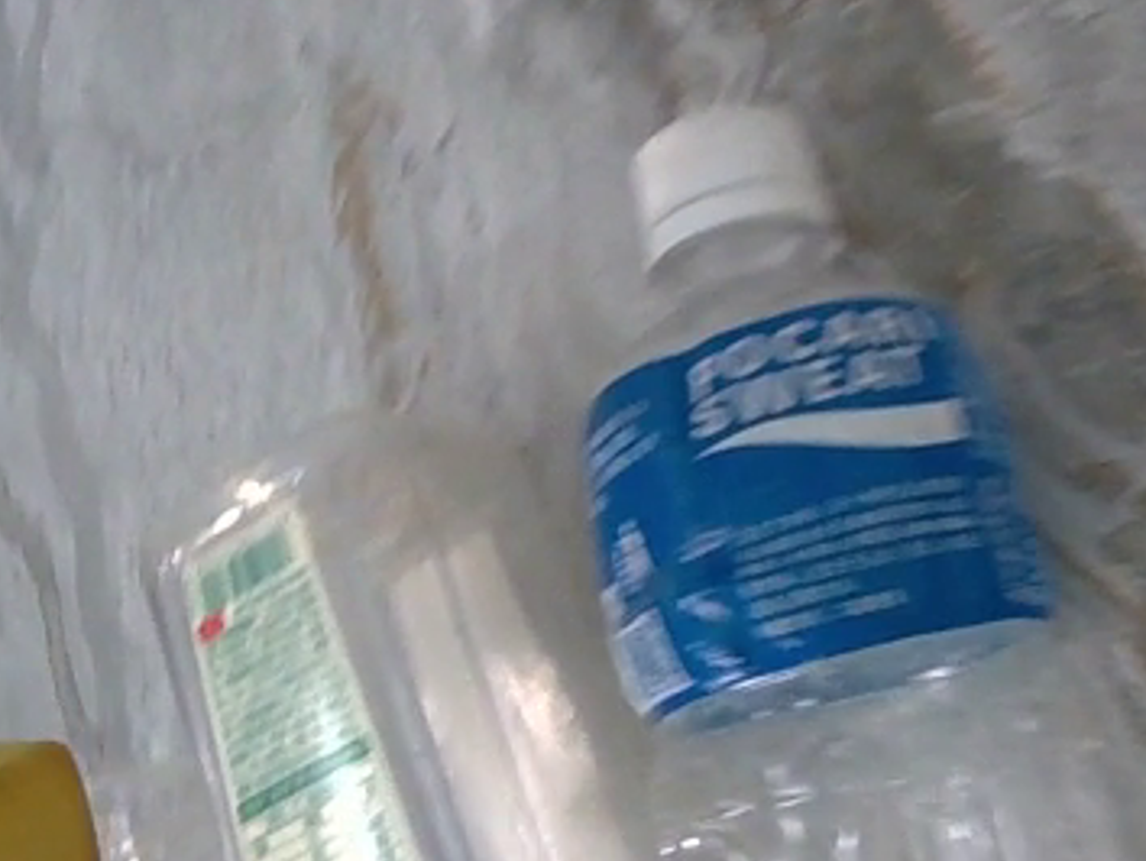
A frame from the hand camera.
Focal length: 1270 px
In this image, is the blue label narrower than 9 cm?
=> Yes
How far away from the viewer does the blue label sit?
=> It's roughly 16 cm from the lens.
